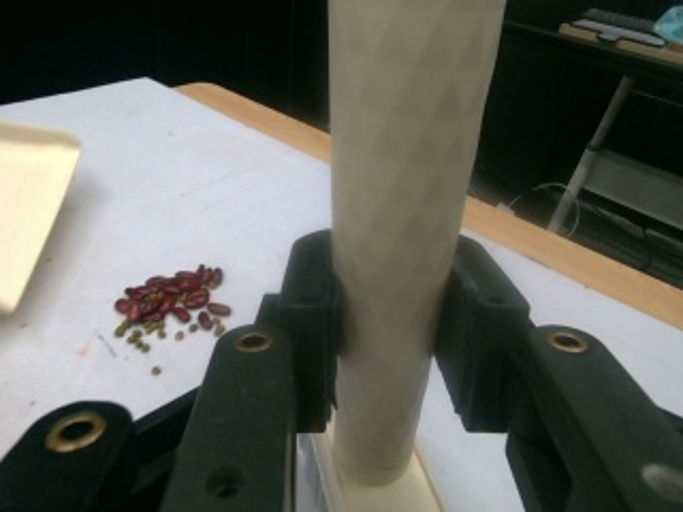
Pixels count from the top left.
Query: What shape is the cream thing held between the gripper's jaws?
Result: It is a long, roughly cylindrical shape.
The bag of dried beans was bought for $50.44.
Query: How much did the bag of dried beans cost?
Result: $50.44
Query: i need the depth for the cylindrical handle located at (406, 214)
Result: approximately 74 mm
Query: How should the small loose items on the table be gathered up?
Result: Sweep them together gently so they don't roll or scatter off the table.
Query: Is pixel (269, 329) out past 40 mm from the camera? True or false?
Result: true
Query: How long would a straight line from the cylindrical handle located at (406, 214) to pixel (314, 348) be?
Result: approximately 27 mm
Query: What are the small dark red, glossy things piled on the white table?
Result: They look like red kidney beans.
